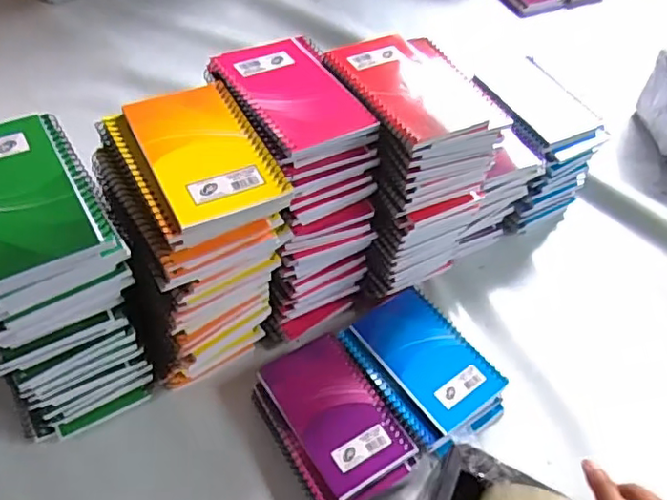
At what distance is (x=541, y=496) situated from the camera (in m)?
0.405

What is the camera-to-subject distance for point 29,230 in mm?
357

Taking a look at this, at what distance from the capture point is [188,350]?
1.612ft

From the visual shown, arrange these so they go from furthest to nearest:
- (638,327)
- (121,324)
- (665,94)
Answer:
(665,94), (638,327), (121,324)

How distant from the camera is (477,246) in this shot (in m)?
0.689

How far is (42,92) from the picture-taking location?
0.785 m

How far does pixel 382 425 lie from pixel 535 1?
0.855 m

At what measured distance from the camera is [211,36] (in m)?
0.894

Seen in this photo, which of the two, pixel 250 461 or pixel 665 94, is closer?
pixel 250 461

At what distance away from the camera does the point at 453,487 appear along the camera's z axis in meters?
0.430

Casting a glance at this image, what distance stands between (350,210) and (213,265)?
146mm

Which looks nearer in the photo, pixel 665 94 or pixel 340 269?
pixel 340 269

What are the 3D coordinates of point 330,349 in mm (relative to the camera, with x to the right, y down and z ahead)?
(-3, 91, 553)

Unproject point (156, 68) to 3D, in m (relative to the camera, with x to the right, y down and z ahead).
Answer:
(-0.247, -0.254, 0.833)

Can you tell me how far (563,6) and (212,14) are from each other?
60.6 centimetres

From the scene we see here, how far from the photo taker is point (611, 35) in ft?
3.507

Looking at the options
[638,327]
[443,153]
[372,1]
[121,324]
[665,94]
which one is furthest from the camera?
[372,1]

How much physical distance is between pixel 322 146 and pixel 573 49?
2.421 ft

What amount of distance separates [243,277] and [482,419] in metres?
0.262

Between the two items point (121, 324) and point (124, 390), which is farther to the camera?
point (124, 390)

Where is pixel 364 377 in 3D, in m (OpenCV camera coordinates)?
(0.028, 0.115, 0.548)

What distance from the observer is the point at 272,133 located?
0.446 m

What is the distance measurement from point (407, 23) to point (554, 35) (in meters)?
0.250
